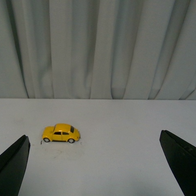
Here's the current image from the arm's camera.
Find the distance between the toy near (61, 133) and the camera. Round it. Reply in plain English.
=> The toy near (61, 133) sits about 17 in away.
Looking at the image, is the toy near (61, 133) situated on the gripper's left or right? Reply in plain English.
=> Left, I think.
